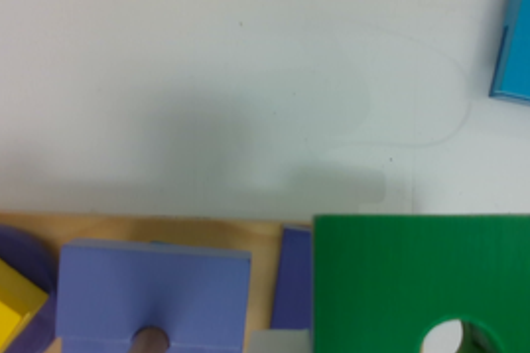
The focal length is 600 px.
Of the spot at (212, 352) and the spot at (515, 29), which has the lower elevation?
The spot at (515, 29) is lower.
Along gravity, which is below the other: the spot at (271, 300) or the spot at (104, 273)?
The spot at (271, 300) is lower.
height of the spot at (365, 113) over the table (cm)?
Its height is 0.0 cm.
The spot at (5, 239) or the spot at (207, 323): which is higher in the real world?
It's the spot at (207, 323).
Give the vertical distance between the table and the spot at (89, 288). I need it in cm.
It's 8.7 cm up.
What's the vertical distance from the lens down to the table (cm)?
The camera is at 33.7 cm.
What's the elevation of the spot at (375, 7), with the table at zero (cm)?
It's 0.0 cm up.
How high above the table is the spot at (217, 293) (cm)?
Its height is 8.7 cm.
